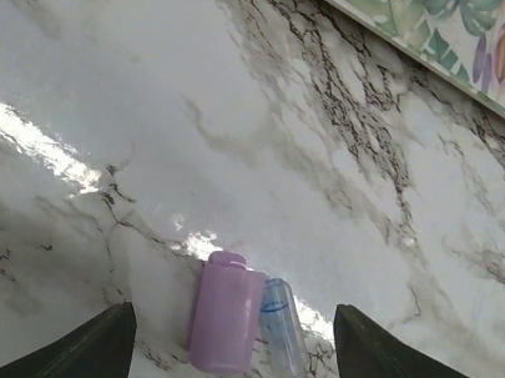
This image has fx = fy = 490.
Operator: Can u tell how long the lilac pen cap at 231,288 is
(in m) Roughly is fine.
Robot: 0.05m
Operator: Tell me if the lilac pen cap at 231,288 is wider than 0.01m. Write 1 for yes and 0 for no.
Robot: 1
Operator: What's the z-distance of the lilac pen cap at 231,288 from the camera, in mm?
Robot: 180mm
